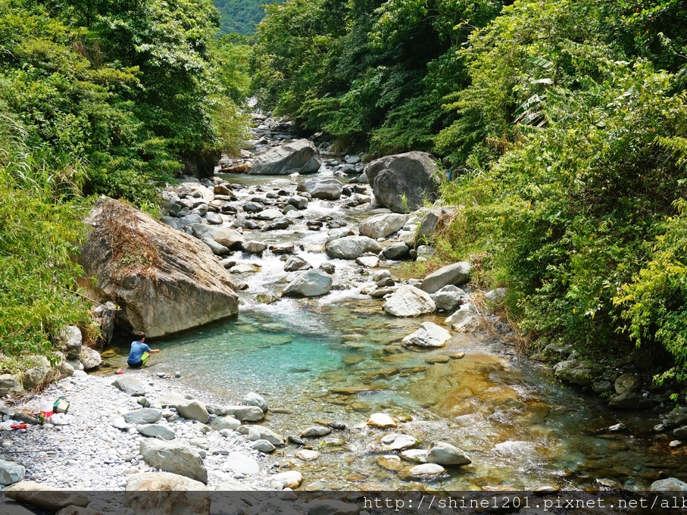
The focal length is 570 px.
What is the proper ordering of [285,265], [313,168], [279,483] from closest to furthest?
[279,483]
[285,265]
[313,168]

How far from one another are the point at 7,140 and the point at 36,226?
3.58 metres

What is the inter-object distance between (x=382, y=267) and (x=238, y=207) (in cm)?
624

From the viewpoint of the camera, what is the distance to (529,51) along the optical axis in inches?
395

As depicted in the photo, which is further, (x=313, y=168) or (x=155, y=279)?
(x=313, y=168)

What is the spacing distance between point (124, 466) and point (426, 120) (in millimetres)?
18126

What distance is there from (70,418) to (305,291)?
577cm

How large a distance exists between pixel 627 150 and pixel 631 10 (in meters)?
4.25

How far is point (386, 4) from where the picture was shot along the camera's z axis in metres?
22.1

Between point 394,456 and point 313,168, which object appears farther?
point 313,168

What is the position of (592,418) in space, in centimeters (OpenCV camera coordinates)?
(265, 172, 607)

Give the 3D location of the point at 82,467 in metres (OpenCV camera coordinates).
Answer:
(-2.05, 1.65, 4.41)

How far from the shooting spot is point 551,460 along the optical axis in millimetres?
5244

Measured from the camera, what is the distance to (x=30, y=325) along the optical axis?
4637mm

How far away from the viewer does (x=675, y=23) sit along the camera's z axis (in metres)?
8.60

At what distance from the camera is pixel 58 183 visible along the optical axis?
30.6 ft

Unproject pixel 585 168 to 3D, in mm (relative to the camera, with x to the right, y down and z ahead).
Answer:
(2650, -973, 6229)

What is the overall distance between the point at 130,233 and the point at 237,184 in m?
12.1

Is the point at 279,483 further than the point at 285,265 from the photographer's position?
No

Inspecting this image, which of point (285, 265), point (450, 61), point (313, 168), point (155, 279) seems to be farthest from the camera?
point (313, 168)

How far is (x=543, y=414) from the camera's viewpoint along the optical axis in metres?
6.19

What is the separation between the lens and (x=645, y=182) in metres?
6.03

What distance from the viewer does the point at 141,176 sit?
37.8 ft
